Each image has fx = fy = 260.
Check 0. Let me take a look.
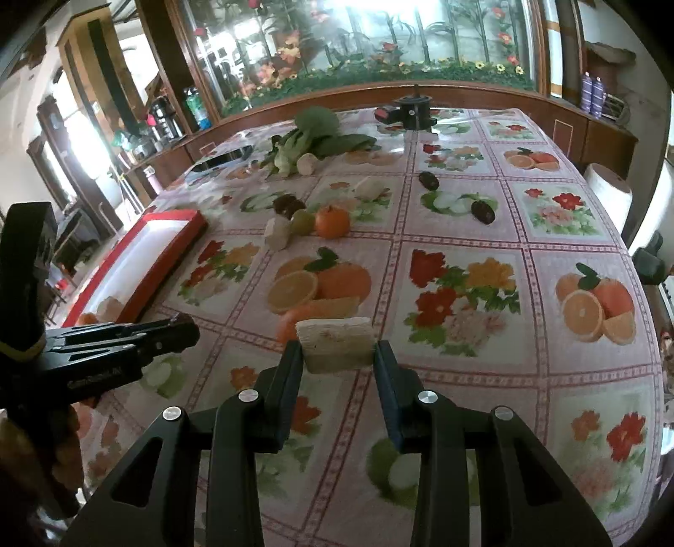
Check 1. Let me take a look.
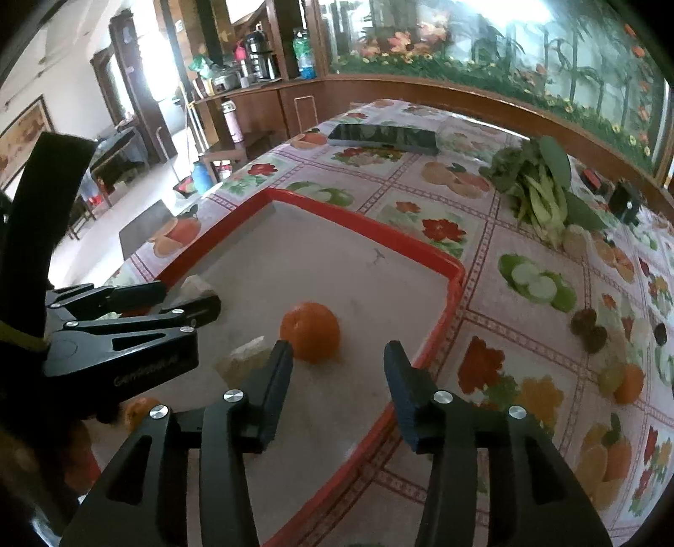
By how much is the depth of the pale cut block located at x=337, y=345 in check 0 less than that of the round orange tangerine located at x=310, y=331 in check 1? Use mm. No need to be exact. 26 millimeters.
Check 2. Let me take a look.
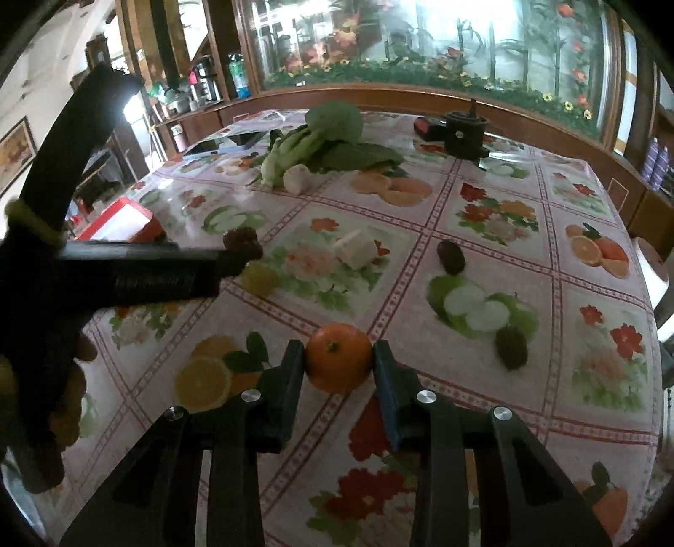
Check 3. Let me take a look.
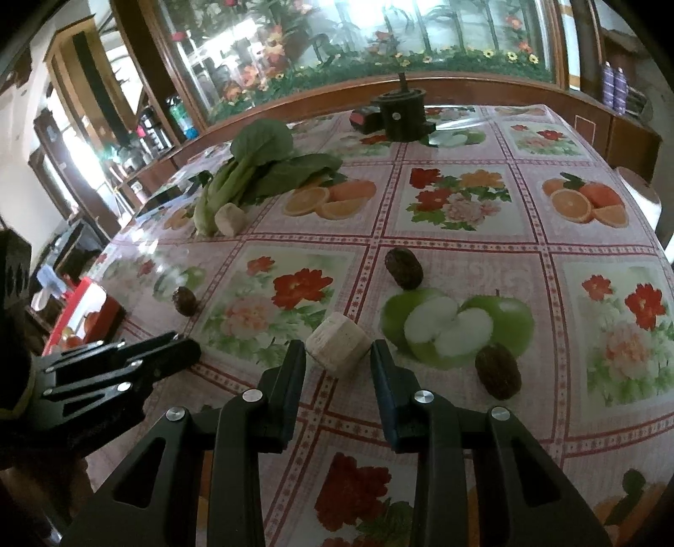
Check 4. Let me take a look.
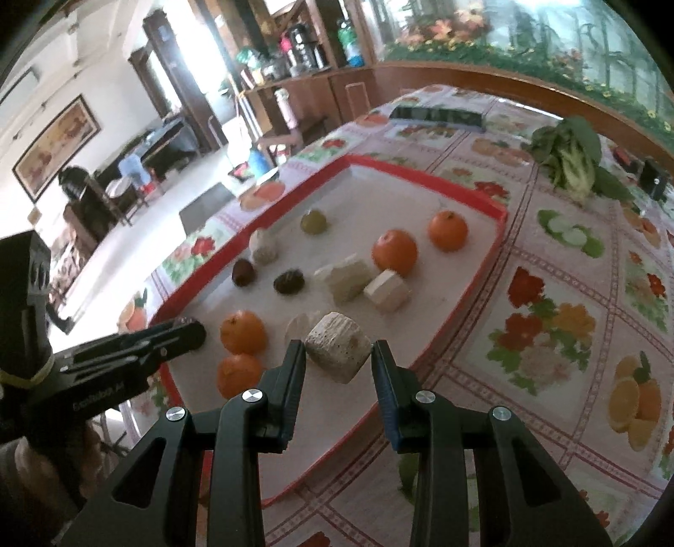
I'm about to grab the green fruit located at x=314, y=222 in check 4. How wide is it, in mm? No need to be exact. 26 millimeters.
